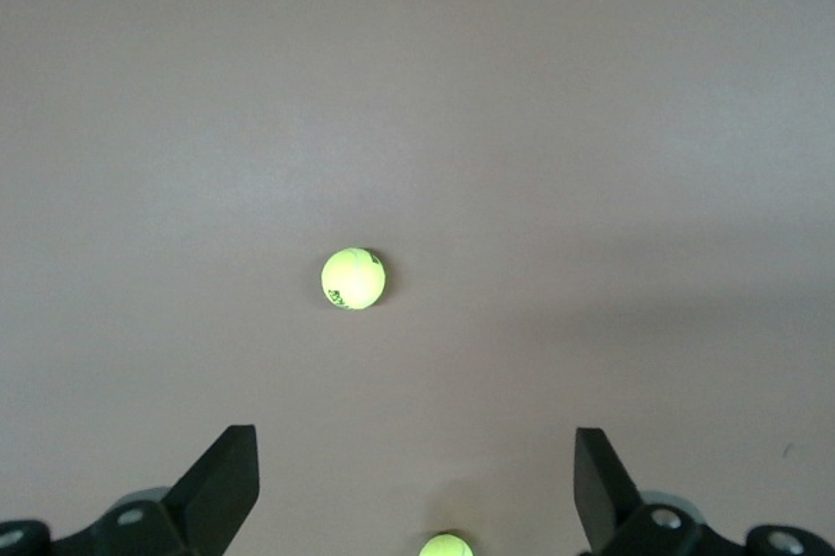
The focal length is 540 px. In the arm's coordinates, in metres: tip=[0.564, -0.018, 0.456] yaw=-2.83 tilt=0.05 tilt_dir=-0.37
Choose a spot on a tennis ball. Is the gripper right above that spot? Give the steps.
Tennis ball: at (354, 277)
Where the gripper would land: (456, 285)
Error right in the picture ≈ -0.107 m
Error up in the picture ≈ 0.018 m
Picture right, in the arm's axes = (cos(yaw), sin(yaw)) = (cos(-2.83), sin(-2.83)) = (-0.952, -0.307)
Picture up, in the arm's axes = (-sin(yaw), cos(yaw)) = (0.307, -0.952)
Move = error right × picture right + error up × picture up = -0.107 × (-0.952, -0.307) + 0.018 × (0.307, -0.952) = (0.107, 0.016) m
New position = tip + move = (0.564, -0.018) + (0.107, 0.016) = (0.671, -0.002) m
Length of the move = √(0.107² + 0.016²) = 0.108 m
Lined up (within 0.02 m)? 0.108 ≥ 0.02, so no
